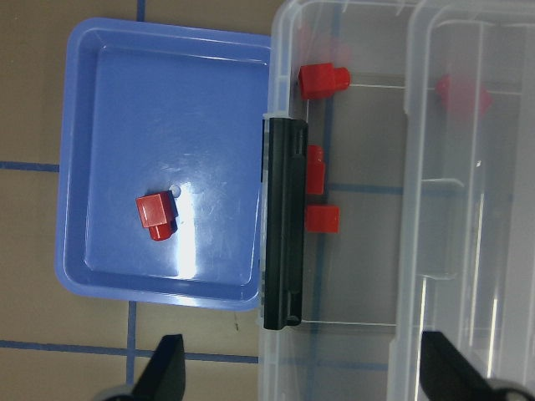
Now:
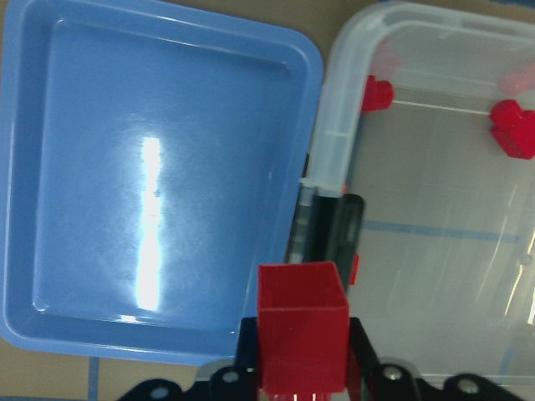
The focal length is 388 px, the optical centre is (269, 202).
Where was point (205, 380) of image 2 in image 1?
on the gripper
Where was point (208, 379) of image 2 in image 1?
on the gripper
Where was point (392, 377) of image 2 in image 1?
on the gripper
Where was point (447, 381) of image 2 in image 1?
on the gripper
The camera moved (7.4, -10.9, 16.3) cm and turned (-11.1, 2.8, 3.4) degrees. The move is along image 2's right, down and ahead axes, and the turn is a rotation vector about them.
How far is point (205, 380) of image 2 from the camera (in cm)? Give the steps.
Match in image 1: it moves with the camera, so can't triangulate
Depth ≈ 10.7 cm
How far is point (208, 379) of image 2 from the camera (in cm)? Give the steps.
Match in image 1: it moves with the camera, so can't triangulate
Depth ≈ 10.7 cm
